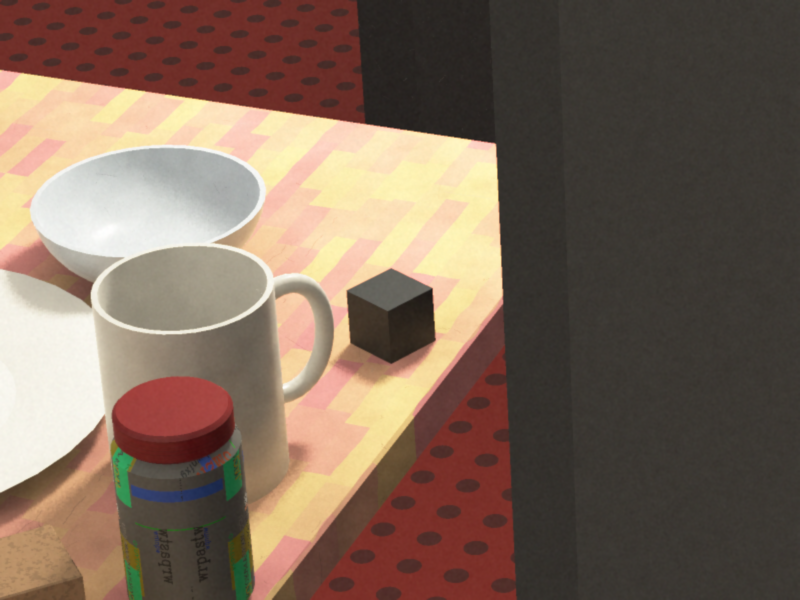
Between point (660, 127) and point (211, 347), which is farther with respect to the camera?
point (211, 347)

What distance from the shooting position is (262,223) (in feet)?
5.92

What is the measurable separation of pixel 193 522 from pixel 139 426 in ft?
0.17

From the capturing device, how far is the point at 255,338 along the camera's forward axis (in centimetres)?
151.9

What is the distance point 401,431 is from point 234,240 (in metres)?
0.17

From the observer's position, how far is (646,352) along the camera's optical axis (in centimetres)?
96.2

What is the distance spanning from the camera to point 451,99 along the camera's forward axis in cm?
334.3

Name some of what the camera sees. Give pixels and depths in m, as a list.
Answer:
- bowl [145, 204]: 1.803 m
- jar [181, 492]: 1.425 m

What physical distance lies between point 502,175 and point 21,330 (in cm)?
85.3

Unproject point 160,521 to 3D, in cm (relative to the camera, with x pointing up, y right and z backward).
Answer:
(-10.0, -10.8, -143.4)

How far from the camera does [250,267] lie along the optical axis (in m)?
1.56

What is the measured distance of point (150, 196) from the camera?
5.921 ft

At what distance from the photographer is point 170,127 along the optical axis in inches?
75.49

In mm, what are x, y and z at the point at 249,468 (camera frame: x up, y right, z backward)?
(-82, -74, -1547)

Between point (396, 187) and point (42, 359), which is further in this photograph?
point (396, 187)

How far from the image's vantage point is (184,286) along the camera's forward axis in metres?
1.58

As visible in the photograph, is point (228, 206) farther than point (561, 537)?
Yes

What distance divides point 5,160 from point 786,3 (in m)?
0.92
